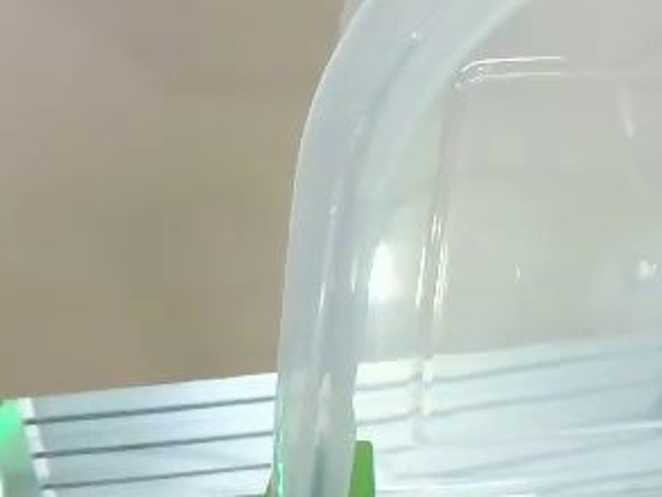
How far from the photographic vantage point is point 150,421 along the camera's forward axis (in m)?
0.558

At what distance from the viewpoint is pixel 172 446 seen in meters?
0.569

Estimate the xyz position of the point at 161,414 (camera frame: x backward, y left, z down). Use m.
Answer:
(-0.558, 0.118, 0.116)

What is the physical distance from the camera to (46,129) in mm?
321

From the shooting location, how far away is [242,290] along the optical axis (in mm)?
368

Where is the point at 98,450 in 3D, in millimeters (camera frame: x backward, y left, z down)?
(-559, 166, 144)

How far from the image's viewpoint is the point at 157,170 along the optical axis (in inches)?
13.29

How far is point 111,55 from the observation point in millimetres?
314

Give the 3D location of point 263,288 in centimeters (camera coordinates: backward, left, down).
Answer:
(-37.0, 3.0, 1.8)

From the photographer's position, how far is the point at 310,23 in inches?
12.76

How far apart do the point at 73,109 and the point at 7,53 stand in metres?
0.036

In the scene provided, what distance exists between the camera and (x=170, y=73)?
1.056 ft

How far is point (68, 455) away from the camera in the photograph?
1.821 ft
